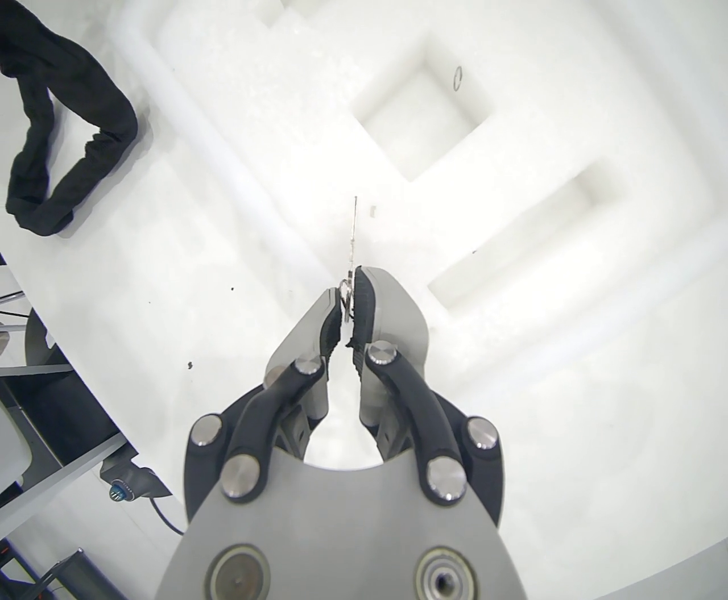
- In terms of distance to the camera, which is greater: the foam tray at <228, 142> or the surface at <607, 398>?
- the surface at <607, 398>
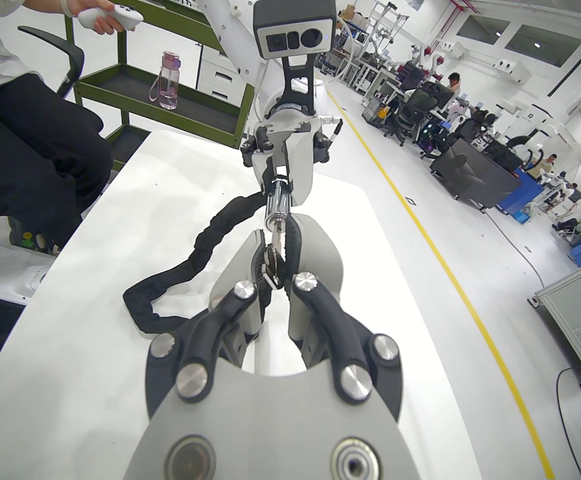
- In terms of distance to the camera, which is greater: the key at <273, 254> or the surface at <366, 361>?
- the key at <273, 254>
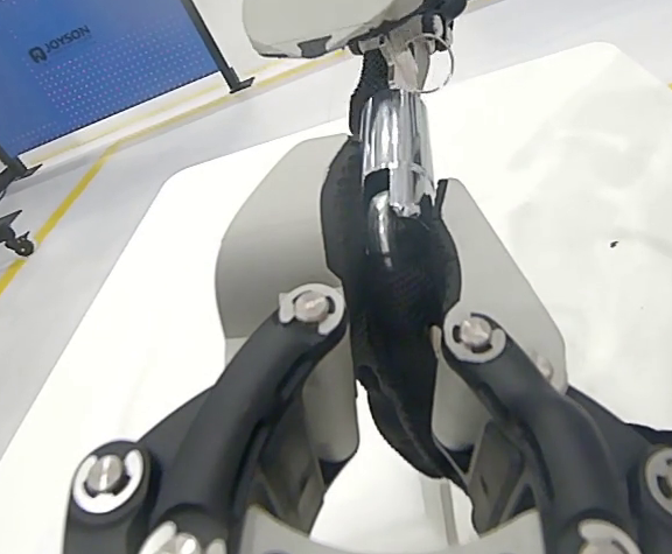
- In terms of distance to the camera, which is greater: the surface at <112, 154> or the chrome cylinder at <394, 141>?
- the surface at <112, 154>
